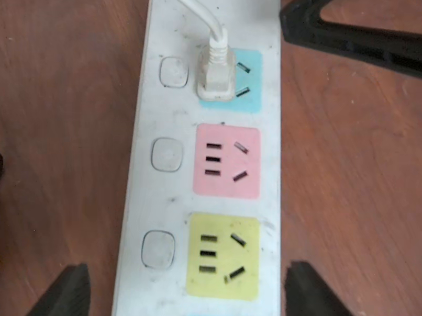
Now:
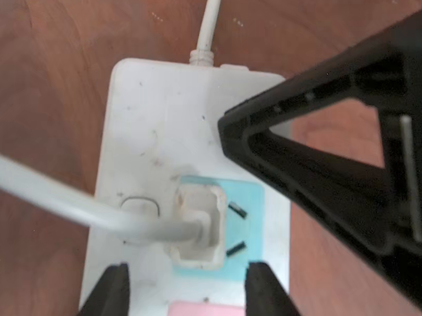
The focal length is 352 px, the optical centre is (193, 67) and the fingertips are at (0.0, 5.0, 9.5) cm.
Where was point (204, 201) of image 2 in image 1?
[223, 57]
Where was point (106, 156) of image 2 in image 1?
[149, 32]
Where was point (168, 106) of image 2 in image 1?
[193, 0]
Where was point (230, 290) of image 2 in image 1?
[239, 117]
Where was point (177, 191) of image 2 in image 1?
[200, 54]
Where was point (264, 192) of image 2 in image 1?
[262, 57]
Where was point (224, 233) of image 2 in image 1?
[235, 78]
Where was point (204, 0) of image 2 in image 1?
out of view
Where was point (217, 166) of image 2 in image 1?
[229, 38]
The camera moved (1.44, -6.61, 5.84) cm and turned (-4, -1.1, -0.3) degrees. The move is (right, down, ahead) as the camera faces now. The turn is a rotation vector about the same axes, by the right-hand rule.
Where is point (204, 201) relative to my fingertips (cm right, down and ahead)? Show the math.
In image 1: (223, 57)
Lens distortion: small
With the camera's turn undone = (223, 57) rotated by (4, 1.1, 0.3) degrees = (230, 32)
Parallax in y = 32 − 201 = -169 px
Pixels from centre = 32 − 67 = -35 px
Depth = (focal length × move down − pixels from centre × move ahead) ÷ parallax = (352 × (-6.61) − (-35) × 5.84) ÷ (-169) = (-2326.72 − (-204.4)) ÷ (-169) = -2122.32 ÷ (-169) = 12.6 cm
Right of the camera ≈ 0.4 cm
Down from the camera ≈ 4.5 cm
Offset = (right, down, depth) − fingertips = (0.4, 4.5, 12.6) − (0.0, 5.0, 9.5) = (0.4, -0.5, 3.1) cm
Is that point where the fingertips would close? no
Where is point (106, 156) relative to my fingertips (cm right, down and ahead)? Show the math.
In image 1: (149, 32)
Lens distortion: small
With the camera's turn undone = (149, 32) rotated by (4, 1.1, 0.3) degrees = (156, 7)
Parallax in y = 7 − 156 = -149 px
Pixels from centre = 7 − 67 = -60 px
Depth = (focal length × move down − pixels from centre × move ahead) ÷ parallax = (352 × (-6.61) − (-60) × 5.84) ÷ (-149) = (-2326.72 − (-350.4)) ÷ (-149) = -1976.32 ÷ (-149) = 13.3 cm
Right of the camera ≈ -3.3 cm
Down from the camera ≈ 3.2 cm
Offset = (right, down, depth) − fingertips = (-3.3, 3.2, 13.3) − (0.0, 5.0, 9.5) = (-3.3, -1.8, 3.8) cm
Is that point where the fingertips would close? no
